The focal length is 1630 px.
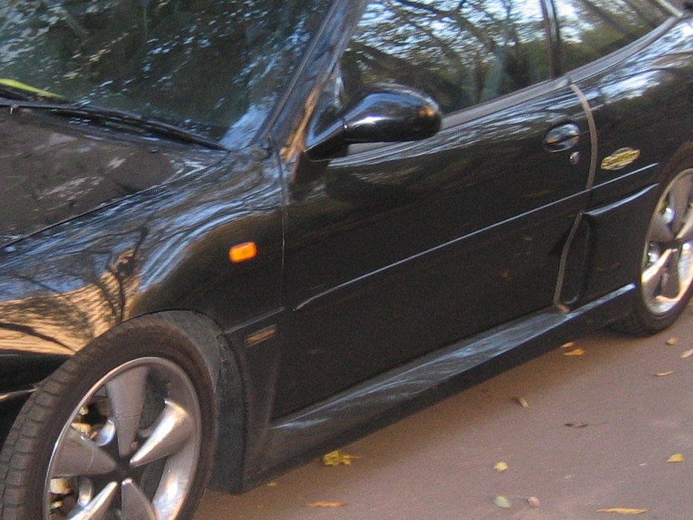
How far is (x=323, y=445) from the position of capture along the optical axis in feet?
14.6

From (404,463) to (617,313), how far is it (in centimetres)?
120

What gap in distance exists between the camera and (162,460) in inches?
158

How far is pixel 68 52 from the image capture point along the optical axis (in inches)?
178

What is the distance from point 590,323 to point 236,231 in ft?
6.46

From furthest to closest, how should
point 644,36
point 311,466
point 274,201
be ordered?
point 644,36 → point 311,466 → point 274,201

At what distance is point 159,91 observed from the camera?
14.3 ft

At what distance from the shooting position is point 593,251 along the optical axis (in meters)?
5.54

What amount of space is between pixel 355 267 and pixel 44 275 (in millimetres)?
1062

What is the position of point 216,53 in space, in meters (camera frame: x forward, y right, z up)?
(4.43, -0.36, 0.56)

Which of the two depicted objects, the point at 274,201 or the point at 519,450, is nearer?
the point at 274,201

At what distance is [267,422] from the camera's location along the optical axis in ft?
14.0

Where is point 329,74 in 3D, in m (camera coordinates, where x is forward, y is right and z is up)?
(4.37, -0.05, 0.50)

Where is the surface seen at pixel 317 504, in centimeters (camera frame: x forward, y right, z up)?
(471, -9, -70)

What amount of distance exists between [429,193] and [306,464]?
0.87 meters

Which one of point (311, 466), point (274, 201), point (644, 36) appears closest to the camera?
point (274, 201)

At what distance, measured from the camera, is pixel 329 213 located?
431 centimetres

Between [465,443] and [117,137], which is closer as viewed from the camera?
[117,137]

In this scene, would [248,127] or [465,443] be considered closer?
[248,127]

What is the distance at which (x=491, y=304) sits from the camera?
5092 mm

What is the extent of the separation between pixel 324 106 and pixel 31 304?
3.65 feet

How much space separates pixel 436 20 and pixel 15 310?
184 centimetres

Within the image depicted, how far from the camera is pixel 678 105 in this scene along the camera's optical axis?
5911 millimetres
